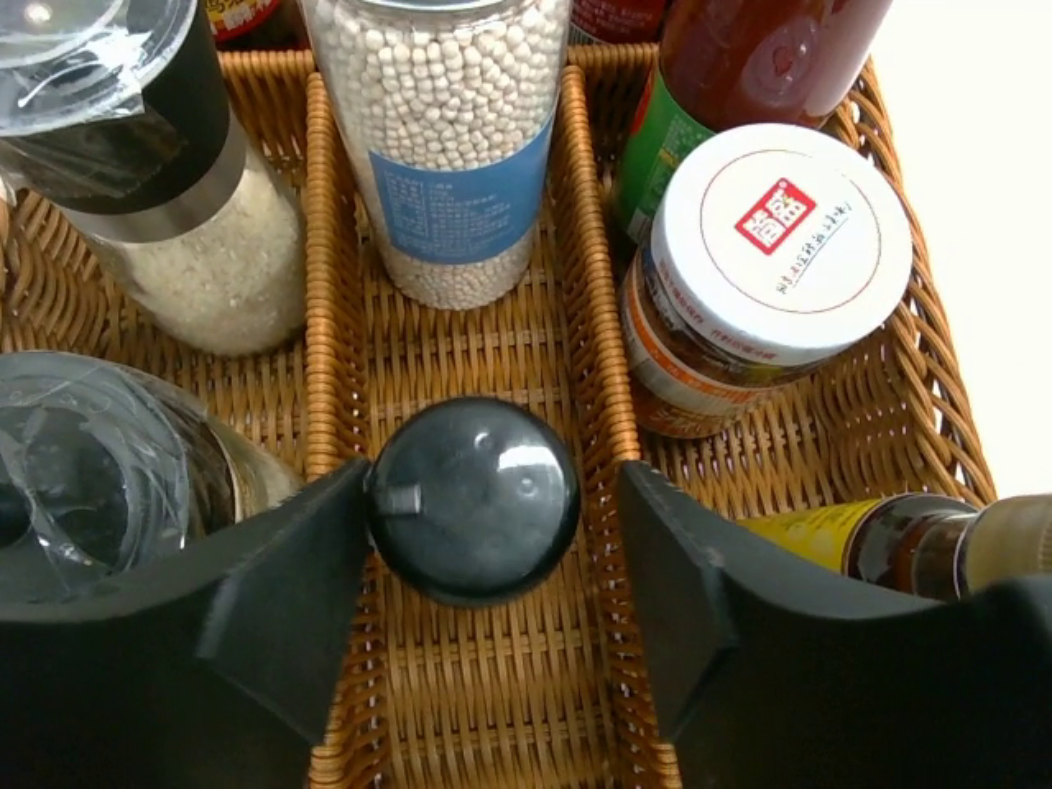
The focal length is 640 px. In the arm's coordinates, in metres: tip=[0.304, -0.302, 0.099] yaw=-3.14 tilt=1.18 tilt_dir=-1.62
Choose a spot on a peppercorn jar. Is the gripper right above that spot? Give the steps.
Peppercorn jar: at (447, 148)
Spot straight below the gripper: (493, 474)
Error right in the picture ~ -0.013 m
Error up in the picture ~ 0.072 m
Picture right, in the arm's axes = (cos(yaw), sin(yaw)) = (cos(-3.14), sin(-3.14)) = (-1.000, -0.002)
Picture up, in the arm's axes = (-sin(yaw), cos(yaw)) = (0.002, -1.000)
Move = error right * picture right + error up * picture up = -0.013 * (-1.000, -0.002) + 0.072 * (0.002, -1.000) = (0.013, -0.072) m
New position = tip + move = (0.304, -0.302) + (0.013, -0.072) = (0.317, -0.374) m
Distance to move = sqrt(0.013**2 + (-0.072)**2) = 0.073 m
Lined up (within 0.02 m)? 0.073 >= 0.02, so no
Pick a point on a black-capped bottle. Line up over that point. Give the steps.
Black-capped bottle: at (472, 498)
Spot straight below the gripper: (493, 474)
Error right in the picture ~ -0.006 m
Error up in the picture ~ -0.010 m
Picture right, in the arm's axes = (cos(yaw), sin(yaw)) = (cos(-3.14), sin(-3.14)) = (-1.000, -0.002)
Picture up, in the arm's axes = (-sin(yaw), cos(yaw)) = (0.002, -1.000)
Move = error right * picture right + error up * picture up = -0.006 * (-1.000, -0.002) + (-0.010) * (0.002, -1.000) = (0.006, 0.010) m
New position = tip + move = (0.304, -0.302) + (0.006, 0.010) = (0.310, -0.292) m
Distance to move = sqrt(0.006**2 + 0.010**2) = 0.012 m
Lined up before the move (within 0.02 m)? 0.012 < 0.02, so yes
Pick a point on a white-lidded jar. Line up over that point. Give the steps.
White-lidded jar: at (765, 263)
Spot straight below the gripper: (493, 474)
Error right in the picture ~ 0.062 m
Error up in the picture ~ 0.047 m
Picture right, in the arm's axes = (cos(yaw), sin(yaw)) = (cos(-3.14), sin(-3.14)) = (-1.000, -0.002)
Picture up, in the arm's axes = (-sin(yaw), cos(yaw)) = (0.002, -1.000)
Move = error right * picture right + error up * picture up = 0.062 * (-1.000, -0.002) + 0.047 * (0.002, -1.000) = (-0.062, -0.047) m
New position = tip + move = (0.304, -0.302) + (-0.062, -0.047) = (0.242, -0.349) m
Distance to move = sqrt((-0.062)**2 + (-0.047)**2) = 0.078 m
Lined up before the move (within 0.02 m)? 0.078 >= 0.02, so no
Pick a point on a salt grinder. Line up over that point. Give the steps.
Salt grinder: at (165, 198)
Spot straight below the gripper: (493, 474)
Error right in the picture ~ -0.077 m
Error up in the picture ~ 0.060 m
Picture right, in the arm's axes = (cos(yaw), sin(yaw)) = (cos(-3.14), sin(-3.14)) = (-1.000, -0.002)
Picture up, in the arm's axes = (-sin(yaw), cos(yaw)) = (0.002, -1.000)
Move = error right * picture right + error up * picture up = -0.077 * (-1.000, -0.002) + 0.060 * (0.002, -1.000) = (0.077, -0.060) m
New position = tip + move = (0.304, -0.302) + (0.077, -0.060) = (0.381, -0.362) m
Distance to move = sqrt(0.077**2 + (-0.060)**2) = 0.098 m
Lined up before the move (within 0.02 m)? 0.098 >= 0.02, so no
